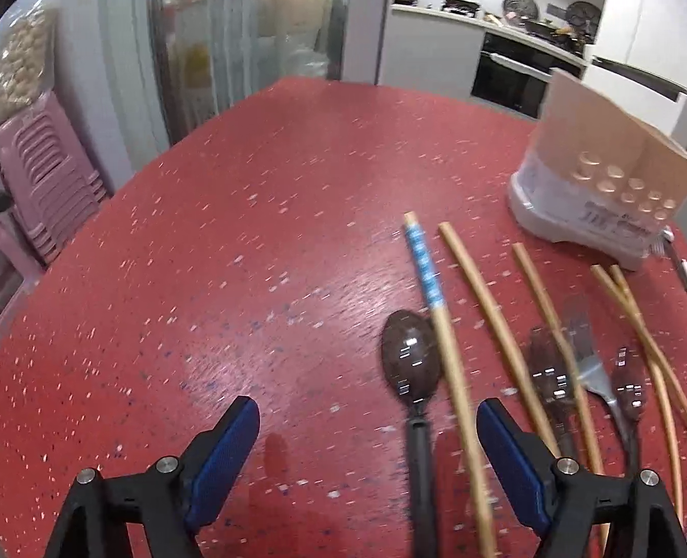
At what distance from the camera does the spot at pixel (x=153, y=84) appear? 670 mm.
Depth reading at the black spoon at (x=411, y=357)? 142 mm.
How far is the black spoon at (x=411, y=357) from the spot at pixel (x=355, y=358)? 27 mm.
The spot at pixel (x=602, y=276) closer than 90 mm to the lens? No.
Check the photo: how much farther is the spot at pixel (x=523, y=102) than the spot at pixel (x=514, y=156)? 1090 mm.
